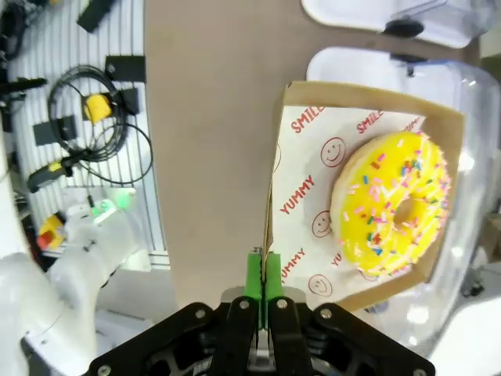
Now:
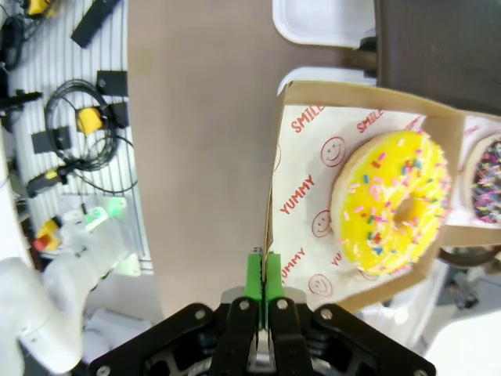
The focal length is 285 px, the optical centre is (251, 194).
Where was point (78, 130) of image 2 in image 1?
[85, 118]
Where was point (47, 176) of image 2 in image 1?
[50, 169]
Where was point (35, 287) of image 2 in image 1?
[41, 284]
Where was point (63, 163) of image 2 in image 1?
[67, 154]
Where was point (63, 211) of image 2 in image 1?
[66, 206]
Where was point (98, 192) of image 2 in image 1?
[105, 183]
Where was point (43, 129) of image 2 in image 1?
[46, 120]
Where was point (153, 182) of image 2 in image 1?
[171, 168]
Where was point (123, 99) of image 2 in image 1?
[133, 85]
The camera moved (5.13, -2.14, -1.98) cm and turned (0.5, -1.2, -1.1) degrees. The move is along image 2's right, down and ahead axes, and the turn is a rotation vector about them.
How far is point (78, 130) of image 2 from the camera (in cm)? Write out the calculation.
Same point in image 1: (85, 118)
Lens distortion: too large to triangulate
Depth by eye ≈ 59.6 cm
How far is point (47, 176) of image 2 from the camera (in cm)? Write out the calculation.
Same point in image 1: (50, 169)
Lens distortion: too large to triangulate
Depth by eye ≈ 62.1 cm
